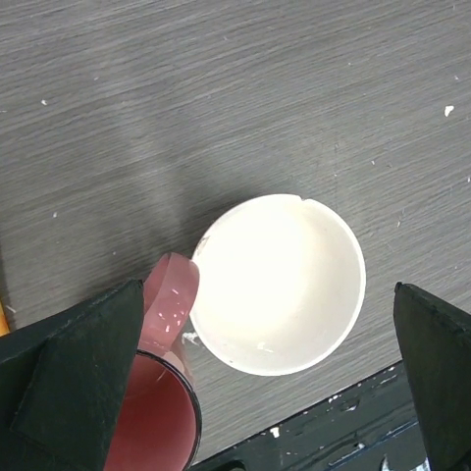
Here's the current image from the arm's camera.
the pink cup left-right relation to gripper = left
